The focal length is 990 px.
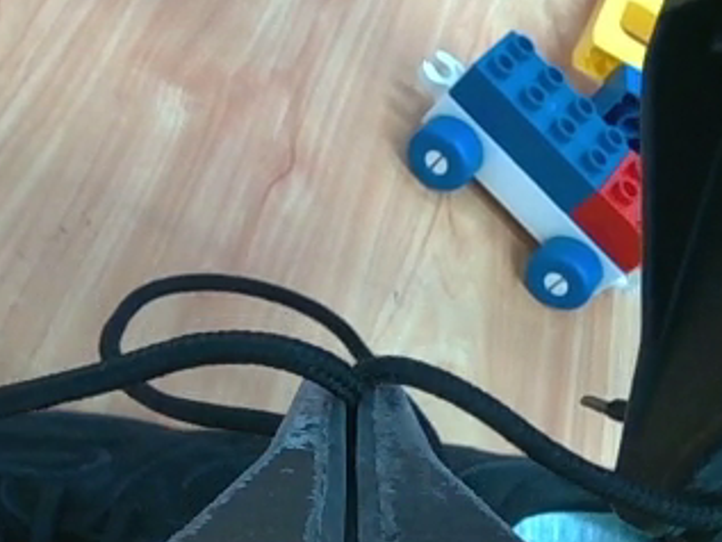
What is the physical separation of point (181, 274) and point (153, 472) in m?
0.116

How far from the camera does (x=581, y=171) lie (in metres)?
0.354

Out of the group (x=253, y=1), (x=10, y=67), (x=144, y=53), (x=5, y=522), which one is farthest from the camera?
(x=253, y=1)

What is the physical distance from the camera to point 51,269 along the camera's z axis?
0.293 m

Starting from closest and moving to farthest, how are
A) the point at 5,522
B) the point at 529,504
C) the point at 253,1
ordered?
1. the point at 5,522
2. the point at 529,504
3. the point at 253,1

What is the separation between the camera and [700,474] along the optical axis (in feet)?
0.442

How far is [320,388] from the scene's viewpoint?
0.133 metres

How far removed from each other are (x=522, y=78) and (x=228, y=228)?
0.121 metres

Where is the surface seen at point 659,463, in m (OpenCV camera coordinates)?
(0.043, 0.028, 0.143)

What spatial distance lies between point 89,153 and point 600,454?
208 mm

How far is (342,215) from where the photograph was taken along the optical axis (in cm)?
35.5

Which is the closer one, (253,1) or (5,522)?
(5,522)

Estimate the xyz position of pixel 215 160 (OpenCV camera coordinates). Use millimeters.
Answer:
(-50, -38, 339)

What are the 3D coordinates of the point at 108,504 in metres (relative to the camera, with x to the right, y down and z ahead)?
(-0.050, 0.046, 0.194)

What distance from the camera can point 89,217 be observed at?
30.6 cm

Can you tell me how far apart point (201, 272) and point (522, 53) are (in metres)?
0.143

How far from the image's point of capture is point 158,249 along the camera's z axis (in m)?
0.313

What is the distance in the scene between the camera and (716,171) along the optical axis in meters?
0.148

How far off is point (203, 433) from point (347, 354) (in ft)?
0.340

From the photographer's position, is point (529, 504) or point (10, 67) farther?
point (10, 67)

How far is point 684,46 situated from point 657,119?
0.011 m

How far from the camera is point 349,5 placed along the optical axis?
0.406 meters

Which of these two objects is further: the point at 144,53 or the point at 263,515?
the point at 144,53
